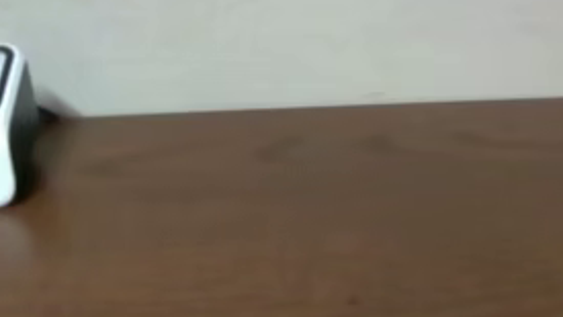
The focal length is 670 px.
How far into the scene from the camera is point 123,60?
0.60 meters

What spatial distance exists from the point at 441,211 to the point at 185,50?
273mm

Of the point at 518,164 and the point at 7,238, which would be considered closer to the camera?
the point at 7,238

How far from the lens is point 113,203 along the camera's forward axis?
1.571ft

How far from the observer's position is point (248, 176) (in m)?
0.51

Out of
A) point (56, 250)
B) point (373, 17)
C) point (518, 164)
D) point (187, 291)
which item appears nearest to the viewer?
point (187, 291)

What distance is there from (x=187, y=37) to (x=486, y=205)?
0.962 feet

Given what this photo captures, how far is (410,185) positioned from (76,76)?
0.32 m

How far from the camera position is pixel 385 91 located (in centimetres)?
61.8

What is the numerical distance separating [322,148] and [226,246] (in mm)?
153

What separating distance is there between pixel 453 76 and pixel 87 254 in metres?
0.36

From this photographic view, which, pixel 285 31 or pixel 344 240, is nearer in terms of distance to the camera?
pixel 344 240

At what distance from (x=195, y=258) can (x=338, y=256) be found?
90mm

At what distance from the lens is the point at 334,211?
1.512ft

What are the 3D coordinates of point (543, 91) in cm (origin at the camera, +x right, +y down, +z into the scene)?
(24.0, -6.1, 62.1)

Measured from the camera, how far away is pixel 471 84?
2.023 feet

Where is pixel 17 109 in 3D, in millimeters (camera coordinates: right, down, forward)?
(-193, -36, 484)

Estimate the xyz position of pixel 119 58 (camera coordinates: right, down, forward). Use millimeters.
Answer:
(-144, -89, 597)

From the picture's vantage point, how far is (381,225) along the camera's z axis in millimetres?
443

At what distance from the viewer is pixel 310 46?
59.7cm

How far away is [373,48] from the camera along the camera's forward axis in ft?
1.96

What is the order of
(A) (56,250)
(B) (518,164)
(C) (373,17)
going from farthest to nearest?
(C) (373,17) → (B) (518,164) → (A) (56,250)

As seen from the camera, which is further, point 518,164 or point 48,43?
point 48,43
